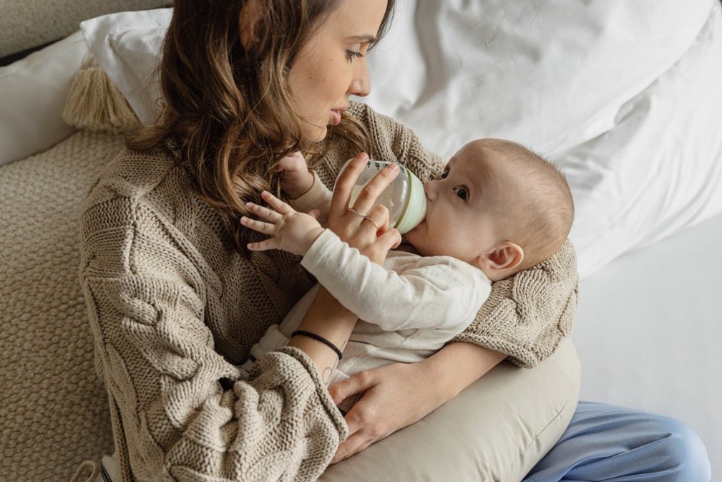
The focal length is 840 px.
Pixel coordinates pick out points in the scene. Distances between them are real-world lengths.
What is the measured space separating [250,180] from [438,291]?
11.5 inches

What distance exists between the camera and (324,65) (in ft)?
3.40

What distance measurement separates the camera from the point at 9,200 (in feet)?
4.49

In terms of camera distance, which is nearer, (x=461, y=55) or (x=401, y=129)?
(x=401, y=129)

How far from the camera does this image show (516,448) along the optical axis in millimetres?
1130

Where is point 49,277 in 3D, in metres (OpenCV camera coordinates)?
(-0.48, 0.06, 1.29)

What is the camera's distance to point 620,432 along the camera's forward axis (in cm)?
122

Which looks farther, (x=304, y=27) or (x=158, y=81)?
(x=158, y=81)

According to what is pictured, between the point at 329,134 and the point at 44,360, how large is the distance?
0.53 meters

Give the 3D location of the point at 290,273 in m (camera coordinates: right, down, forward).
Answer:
(-0.10, 0.05, 1.22)

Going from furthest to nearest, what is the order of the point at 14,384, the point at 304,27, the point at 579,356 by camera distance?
the point at 579,356 > the point at 14,384 > the point at 304,27

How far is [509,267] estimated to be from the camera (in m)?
1.21

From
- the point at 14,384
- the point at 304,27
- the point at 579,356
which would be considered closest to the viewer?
the point at 304,27

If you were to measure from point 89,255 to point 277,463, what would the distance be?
366 mm

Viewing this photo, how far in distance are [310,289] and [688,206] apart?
90 cm

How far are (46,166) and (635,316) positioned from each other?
1.10 meters

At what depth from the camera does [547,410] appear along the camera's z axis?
1.18m

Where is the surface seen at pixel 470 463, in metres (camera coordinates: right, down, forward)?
(0.14, 0.29, 1.06)

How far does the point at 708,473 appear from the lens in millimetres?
1174

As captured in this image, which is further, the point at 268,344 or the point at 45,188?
the point at 45,188

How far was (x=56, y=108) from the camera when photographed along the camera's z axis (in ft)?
4.84

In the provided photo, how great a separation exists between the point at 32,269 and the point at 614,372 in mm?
993

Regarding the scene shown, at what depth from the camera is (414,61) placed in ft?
5.21
